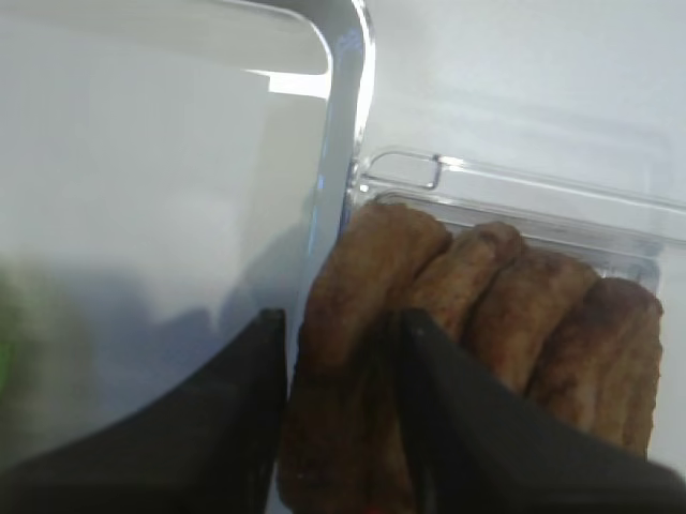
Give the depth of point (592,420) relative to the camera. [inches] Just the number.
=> 5.3
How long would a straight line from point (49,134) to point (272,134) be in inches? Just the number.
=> 2.9
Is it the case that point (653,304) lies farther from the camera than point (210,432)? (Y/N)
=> Y
